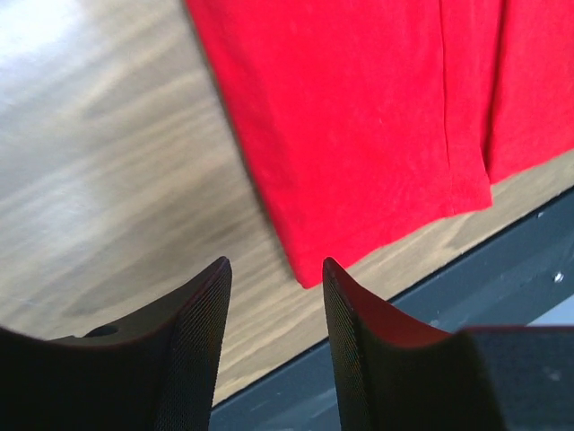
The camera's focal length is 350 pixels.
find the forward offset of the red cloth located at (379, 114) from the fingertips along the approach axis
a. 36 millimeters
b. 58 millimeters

b. 58 millimeters

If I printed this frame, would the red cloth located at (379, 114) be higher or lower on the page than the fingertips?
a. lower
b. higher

b. higher

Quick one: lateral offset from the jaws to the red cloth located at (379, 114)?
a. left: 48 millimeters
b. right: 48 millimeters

b. right: 48 millimeters

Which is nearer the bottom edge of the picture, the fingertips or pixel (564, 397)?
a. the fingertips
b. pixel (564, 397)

b. pixel (564, 397)

